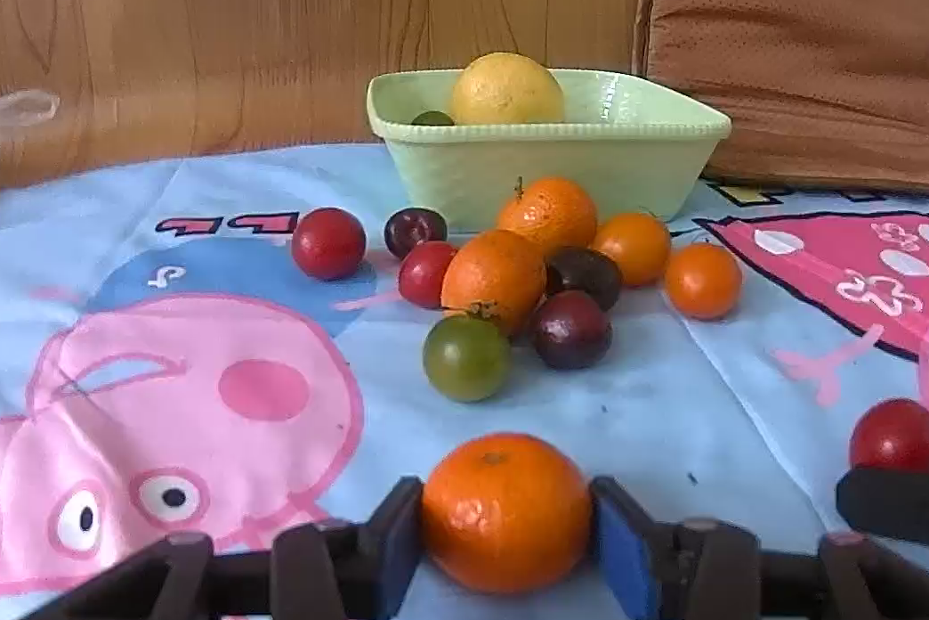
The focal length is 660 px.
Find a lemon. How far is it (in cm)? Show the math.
Pixel: (501, 87)
Edges: (453, 88), (560, 88)
Span in the image = 560 - 453 = 107 px
Actual span ≈ 6.0 cm
Distance = focal length × actual span / span in the image = 660 × 6.0 / 107 = 37.0 cm
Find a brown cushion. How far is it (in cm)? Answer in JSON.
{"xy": [818, 20], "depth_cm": 46.7}
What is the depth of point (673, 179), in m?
0.30
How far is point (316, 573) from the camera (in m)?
0.09
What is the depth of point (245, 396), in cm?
20.0
